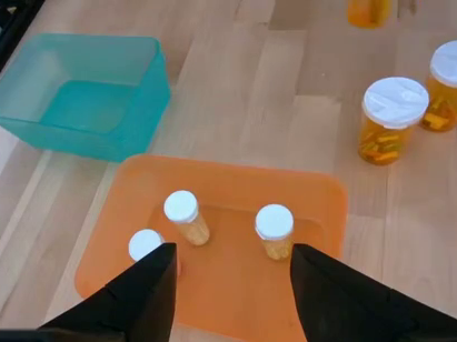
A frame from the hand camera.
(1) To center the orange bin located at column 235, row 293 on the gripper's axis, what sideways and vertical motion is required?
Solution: Right: 1.9 centimetres / down: 12.2 centimetres.
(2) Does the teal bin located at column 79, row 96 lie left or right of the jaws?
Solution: Left.
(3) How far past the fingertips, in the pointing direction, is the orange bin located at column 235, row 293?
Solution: Approx. 16.7 centimetres.
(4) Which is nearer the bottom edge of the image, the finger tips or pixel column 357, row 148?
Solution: The finger tips.
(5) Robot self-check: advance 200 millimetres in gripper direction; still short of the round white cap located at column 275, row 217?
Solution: No.
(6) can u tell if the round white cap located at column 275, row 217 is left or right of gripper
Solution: Right.
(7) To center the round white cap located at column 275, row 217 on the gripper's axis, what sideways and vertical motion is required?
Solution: Right: 4.3 centimetres / down: 4.2 centimetres.
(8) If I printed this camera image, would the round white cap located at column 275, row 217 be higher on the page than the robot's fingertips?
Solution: Yes.
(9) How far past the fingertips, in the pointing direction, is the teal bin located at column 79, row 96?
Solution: Approx. 39.0 centimetres.
